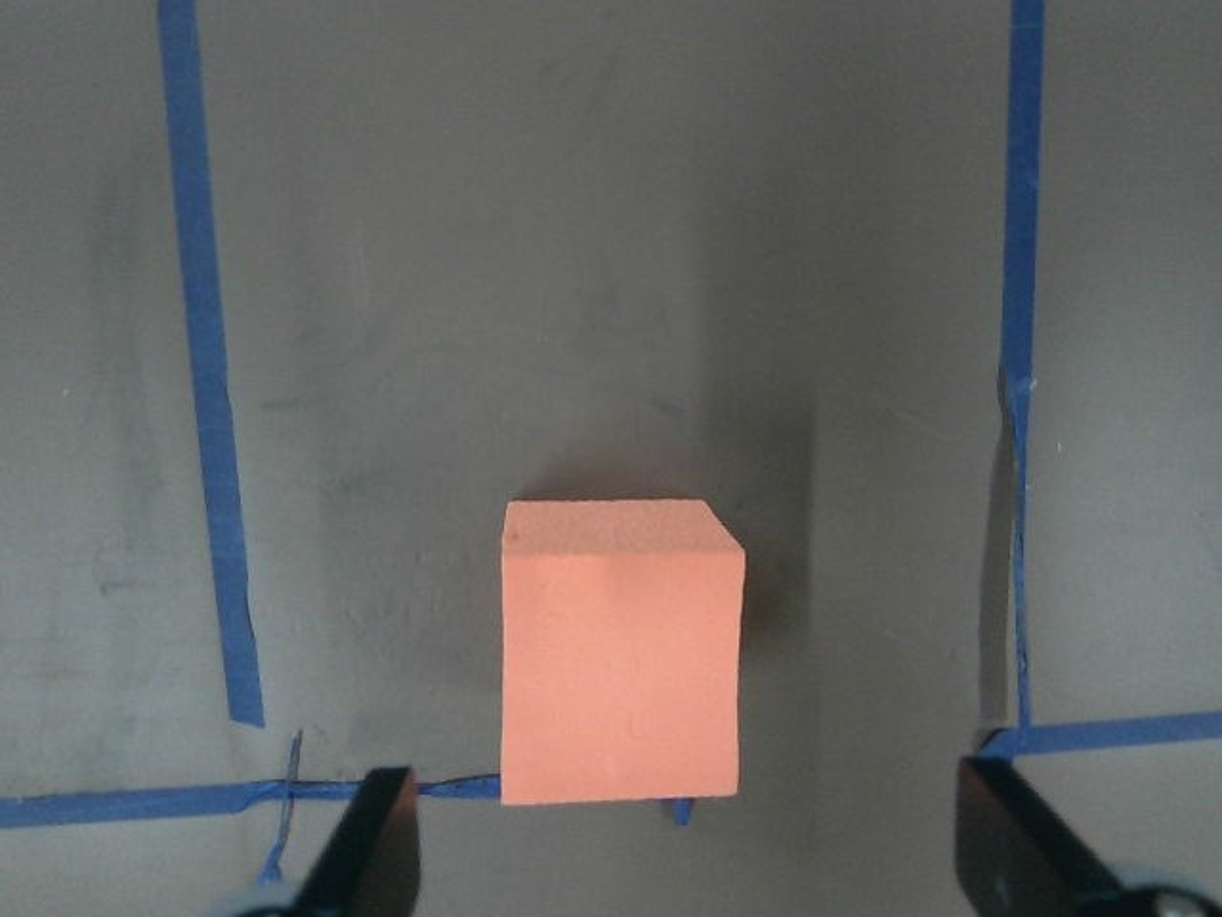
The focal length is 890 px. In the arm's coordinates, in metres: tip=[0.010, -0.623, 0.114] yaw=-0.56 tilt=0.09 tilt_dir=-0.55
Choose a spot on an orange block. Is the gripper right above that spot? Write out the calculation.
Orange block: pixel (621, 600)
Where the gripper would land: (646, 681)
Error right in the image: about -0.006 m
Error up in the image: about 0.020 m
Image right, in the arm's axes = (cos(yaw), sin(yaw)) = (cos(-0.56), sin(-0.56)) = (0.847, -0.531)
Image up, in the arm's axes = (-sin(yaw), cos(yaw)) = (0.531, 0.847)
Move = error right * image right + error up * image up = -0.006 * (0.847, -0.531) + 0.020 * (0.531, 0.847) = (0.006, 0.020) m
New position = tip + move = (0.010, -0.623) + (0.006, 0.020) = (0.016, -0.603) m
Distance to move = sqrt(0.006^2 + 0.020^2) = 0.021 m
Lined up (within 0.02 m)? 0.021 >= 0.02, so no
